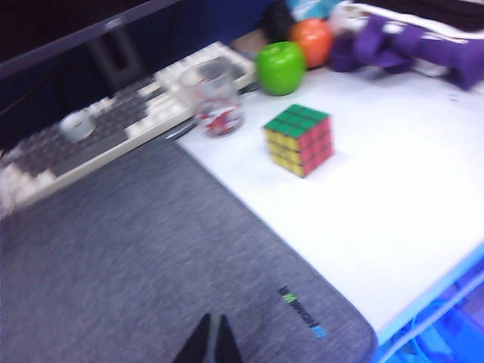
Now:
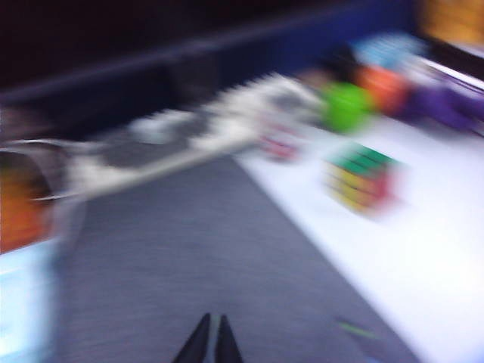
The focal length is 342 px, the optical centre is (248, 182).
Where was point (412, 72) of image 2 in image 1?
[341, 18]
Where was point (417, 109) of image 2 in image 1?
[352, 57]
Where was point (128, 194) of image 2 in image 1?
[58, 198]
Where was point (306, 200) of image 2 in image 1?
[248, 170]
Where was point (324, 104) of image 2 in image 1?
[257, 67]
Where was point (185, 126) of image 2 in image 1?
[113, 113]
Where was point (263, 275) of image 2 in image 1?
[203, 259]
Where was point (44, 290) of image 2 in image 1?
out of view
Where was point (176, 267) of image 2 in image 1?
[112, 267]
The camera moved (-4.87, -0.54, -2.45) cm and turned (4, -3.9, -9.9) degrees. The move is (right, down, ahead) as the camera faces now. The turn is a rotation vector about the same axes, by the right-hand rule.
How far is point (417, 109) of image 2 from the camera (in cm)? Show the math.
In image 1: (352, 57)
Lens distortion: small
With the camera's turn undone = (352, 57) rotated by (-4, 3.9, 9.9) degrees = (394, 102)
Shift in x = 394 - 417 = -23 px
Pixels from centre = 394 - 248 = 146 px
Depth = (focal length · move right - pixels from centre · move ahead) / shift = (342 · (-4.87) - 146 · (-2.45)) / (-23) = (-1665.54 - (-357.7)) / (-23) = -1307.84 / (-23) = 56.9 cm
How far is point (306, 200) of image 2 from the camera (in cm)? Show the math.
In image 1: (248, 170)
Lens distortion: small
With the camera's turn undone = (248, 170) rotated by (-4, 3.9, 9.9) degrees = (271, 196)
Shift in x = 271 - 306 = -35 px
Pixels from centre = 271 - 248 = 23 px
Depth = (focal length · move right - pixels from centre · move ahead) / shift = (342 · (-4.87) - 23 · (-2.45)) / (-35) = (-1665.54 - (-56.35)) / (-35) = -1609.19 / (-35) = 46.0 cm
